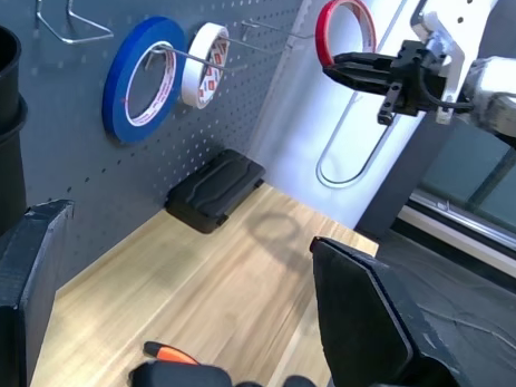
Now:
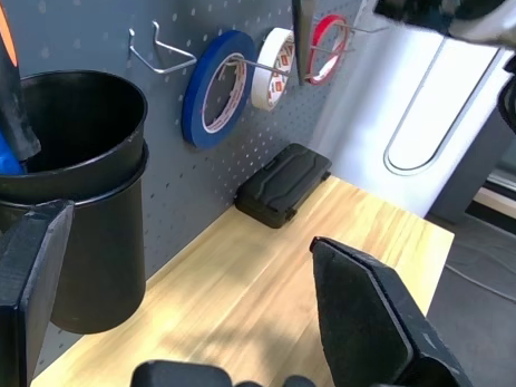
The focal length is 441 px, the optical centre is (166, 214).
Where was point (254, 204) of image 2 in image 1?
[185, 208]
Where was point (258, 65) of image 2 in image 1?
[188, 55]
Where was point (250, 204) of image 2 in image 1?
[180, 208]
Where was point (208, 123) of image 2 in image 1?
[134, 115]
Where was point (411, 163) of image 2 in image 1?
[342, 177]
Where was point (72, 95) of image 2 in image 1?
out of view
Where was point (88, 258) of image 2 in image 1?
out of view
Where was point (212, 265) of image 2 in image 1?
[137, 270]
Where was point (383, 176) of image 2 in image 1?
[315, 188]
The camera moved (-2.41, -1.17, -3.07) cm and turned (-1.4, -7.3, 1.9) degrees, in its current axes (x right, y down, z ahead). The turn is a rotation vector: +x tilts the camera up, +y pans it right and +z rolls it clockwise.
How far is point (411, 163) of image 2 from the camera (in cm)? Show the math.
In image 1: (342, 177)
Lens distortion: small
Corrected for the turn = (342, 177) rotated by (1.4, 7.3, -1.9) degrees = (410, 156)
Shift in y = 156 − 163 = -7 px, too small to triangulate
Depth ≈ 101.5 cm
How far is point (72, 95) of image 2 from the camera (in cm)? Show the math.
In image 1: out of view, so can't triangulate
Depth ≈ 22.2 cm
